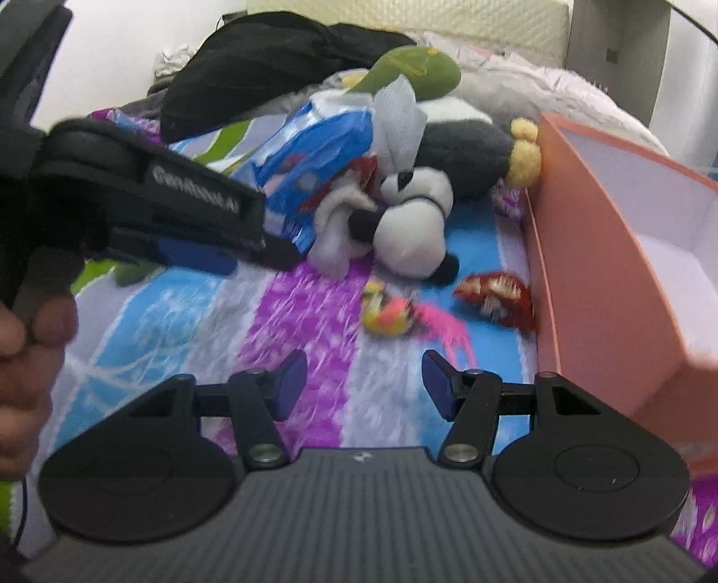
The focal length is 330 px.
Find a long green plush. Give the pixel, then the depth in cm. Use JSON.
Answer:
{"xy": [413, 72], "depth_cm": 31.3}

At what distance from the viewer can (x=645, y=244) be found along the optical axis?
318mm

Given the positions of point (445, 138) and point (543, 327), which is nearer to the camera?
point (543, 327)

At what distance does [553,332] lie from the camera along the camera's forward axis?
0.609 feet

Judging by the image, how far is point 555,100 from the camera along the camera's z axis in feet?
1.712

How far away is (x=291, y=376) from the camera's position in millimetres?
105

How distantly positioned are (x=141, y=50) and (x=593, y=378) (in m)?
2.051

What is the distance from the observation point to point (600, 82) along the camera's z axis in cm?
137.8

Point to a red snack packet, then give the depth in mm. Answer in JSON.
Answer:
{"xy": [498, 300], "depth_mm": 224}

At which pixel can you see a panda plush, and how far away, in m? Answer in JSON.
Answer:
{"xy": [414, 224], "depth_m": 0.250}

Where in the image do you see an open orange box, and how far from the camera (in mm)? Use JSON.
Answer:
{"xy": [597, 250], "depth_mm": 147}

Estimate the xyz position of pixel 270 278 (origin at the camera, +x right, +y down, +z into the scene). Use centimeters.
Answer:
(-7.6, 0.1, 26.2)

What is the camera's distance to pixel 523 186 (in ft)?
0.911

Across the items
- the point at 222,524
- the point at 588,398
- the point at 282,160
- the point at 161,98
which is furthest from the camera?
the point at 161,98

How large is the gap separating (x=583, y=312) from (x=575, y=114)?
599 mm

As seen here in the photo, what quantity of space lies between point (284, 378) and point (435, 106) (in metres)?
0.317

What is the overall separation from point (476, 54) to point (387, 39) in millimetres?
341

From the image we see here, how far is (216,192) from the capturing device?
0.338 feet

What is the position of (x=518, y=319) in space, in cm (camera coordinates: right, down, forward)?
(11.2, 3.1, 22.3)

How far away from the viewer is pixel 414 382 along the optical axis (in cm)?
19.1

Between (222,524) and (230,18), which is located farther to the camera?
(230,18)
